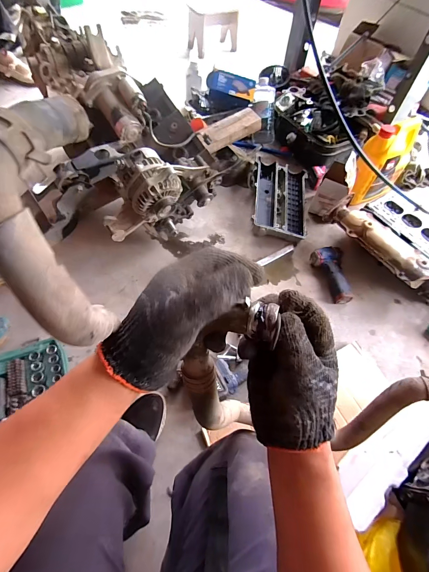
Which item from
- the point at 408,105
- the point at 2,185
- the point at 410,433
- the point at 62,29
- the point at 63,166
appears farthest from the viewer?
the point at 408,105

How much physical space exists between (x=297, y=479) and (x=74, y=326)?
0.24 meters

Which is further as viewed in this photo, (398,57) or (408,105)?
(398,57)

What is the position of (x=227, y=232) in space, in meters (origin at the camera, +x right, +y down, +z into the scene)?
(0.051, -0.202, 1.096)

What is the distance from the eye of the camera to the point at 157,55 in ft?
5.71

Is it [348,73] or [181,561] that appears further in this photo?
[348,73]

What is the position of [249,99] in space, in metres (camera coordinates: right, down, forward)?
(0.143, -0.772, 1.208)

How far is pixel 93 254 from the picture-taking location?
103.5 centimetres

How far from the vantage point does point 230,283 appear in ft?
0.69

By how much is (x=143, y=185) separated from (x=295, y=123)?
862mm

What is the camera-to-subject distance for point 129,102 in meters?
0.77

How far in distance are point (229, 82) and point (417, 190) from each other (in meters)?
0.93

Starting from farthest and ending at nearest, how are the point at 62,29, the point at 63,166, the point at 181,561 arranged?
1. the point at 62,29
2. the point at 63,166
3. the point at 181,561

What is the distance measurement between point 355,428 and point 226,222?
0.83 m

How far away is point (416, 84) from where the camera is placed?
1.13m

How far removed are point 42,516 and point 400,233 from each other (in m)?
1.09

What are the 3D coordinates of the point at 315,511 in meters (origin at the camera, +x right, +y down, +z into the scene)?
(0.087, 0.194, 0.251)

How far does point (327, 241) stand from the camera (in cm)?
109.9

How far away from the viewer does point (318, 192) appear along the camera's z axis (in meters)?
1.09

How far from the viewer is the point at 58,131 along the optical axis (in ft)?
0.37

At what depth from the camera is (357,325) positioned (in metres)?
0.94

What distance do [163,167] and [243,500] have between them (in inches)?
25.16

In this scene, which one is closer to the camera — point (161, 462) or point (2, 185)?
point (2, 185)
